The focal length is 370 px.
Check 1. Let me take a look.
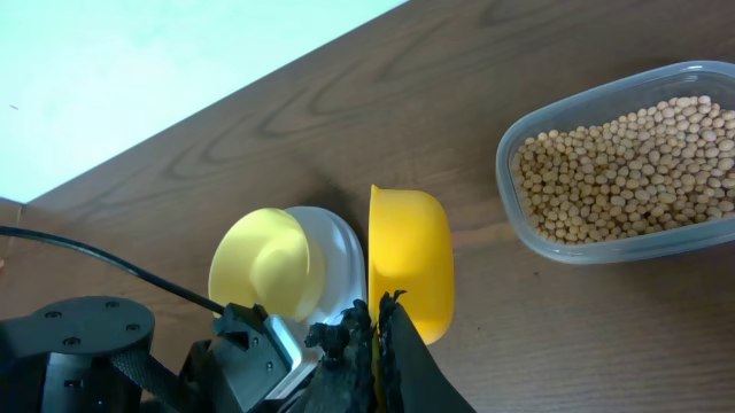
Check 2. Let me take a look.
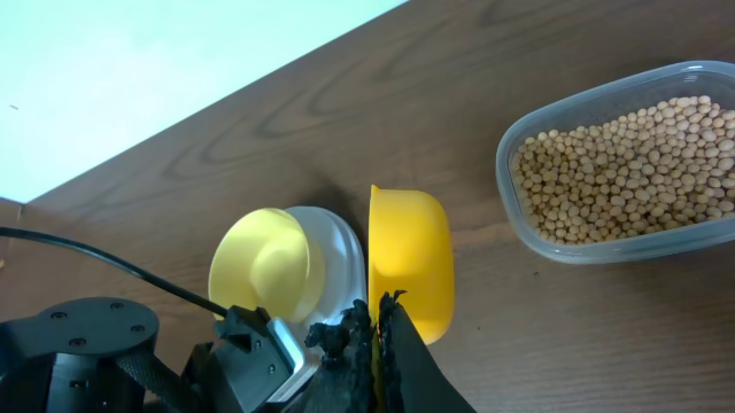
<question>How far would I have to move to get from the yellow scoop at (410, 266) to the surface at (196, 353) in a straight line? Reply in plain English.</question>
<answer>Straight-line distance, the yellow scoop at (410, 266) to the surface at (196, 353): 0.243 m.</answer>
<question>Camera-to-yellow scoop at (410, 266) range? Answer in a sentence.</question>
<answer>Looking through the camera, the yellow scoop at (410, 266) is about 0.107 m away.</answer>
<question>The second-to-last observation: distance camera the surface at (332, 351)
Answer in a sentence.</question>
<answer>Measured from the camera, the surface at (332, 351) is 0.070 m away.</answer>
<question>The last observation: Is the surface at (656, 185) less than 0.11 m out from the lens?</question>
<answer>No</answer>
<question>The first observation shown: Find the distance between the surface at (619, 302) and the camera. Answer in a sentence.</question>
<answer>The picture puts the surface at (619, 302) at a depth of 0.275 m.</answer>
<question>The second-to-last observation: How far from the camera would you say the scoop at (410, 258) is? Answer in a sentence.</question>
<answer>The camera is separated from the scoop at (410, 258) by 0.108 m.</answer>
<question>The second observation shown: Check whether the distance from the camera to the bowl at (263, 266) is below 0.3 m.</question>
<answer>No</answer>
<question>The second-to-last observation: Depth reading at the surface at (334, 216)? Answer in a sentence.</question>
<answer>The camera depth at the surface at (334, 216) is 0.394 m.</answer>
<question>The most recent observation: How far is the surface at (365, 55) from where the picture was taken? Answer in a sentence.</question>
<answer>The distance between the lens and the surface at (365, 55) is 0.496 m.</answer>
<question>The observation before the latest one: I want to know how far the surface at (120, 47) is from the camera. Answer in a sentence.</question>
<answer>The camera depth at the surface at (120, 47) is 0.510 m.</answer>
